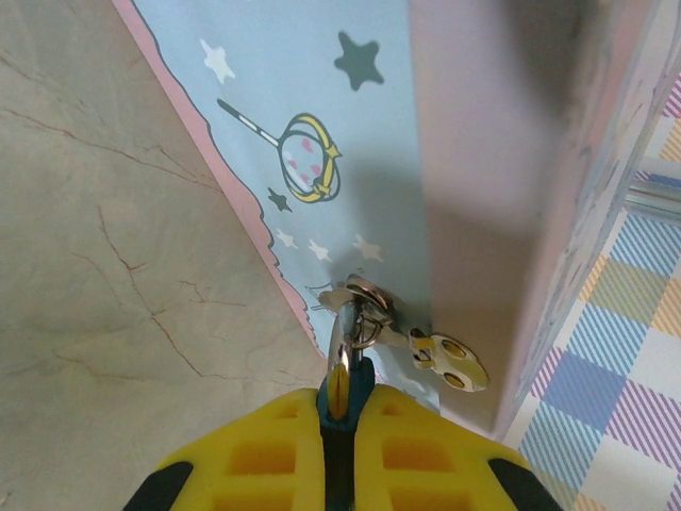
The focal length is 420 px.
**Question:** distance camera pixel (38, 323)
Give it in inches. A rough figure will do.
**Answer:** 3 in

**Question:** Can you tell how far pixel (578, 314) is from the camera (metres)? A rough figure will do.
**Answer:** 0.67 m

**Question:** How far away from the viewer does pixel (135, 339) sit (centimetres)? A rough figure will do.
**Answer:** 10 cm

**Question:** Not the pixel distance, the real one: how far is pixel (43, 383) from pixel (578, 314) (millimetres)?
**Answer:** 743 mm

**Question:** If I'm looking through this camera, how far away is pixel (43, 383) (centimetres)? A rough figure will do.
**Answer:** 8 cm

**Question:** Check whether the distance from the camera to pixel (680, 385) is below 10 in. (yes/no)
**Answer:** no

